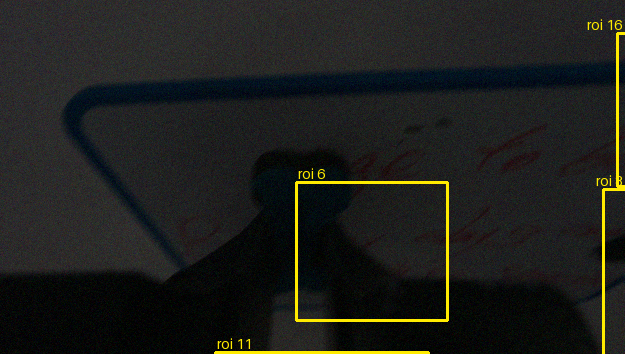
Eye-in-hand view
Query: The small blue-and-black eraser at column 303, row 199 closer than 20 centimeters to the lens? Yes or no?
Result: Yes.
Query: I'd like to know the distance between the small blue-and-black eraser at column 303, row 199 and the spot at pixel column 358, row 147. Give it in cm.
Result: 3.0 centimeters.
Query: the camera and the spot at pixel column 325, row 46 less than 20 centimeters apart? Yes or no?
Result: No.
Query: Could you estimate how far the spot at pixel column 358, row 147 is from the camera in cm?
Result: 12.6 centimeters.
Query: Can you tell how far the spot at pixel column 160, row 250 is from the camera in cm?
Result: 26.5 centimeters.
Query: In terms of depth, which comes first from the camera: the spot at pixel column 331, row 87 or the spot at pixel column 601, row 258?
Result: The spot at pixel column 331, row 87.
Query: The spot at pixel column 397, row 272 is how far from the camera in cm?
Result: 20.2 centimeters.
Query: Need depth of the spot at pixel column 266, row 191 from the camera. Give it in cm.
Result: 12.2 centimeters.
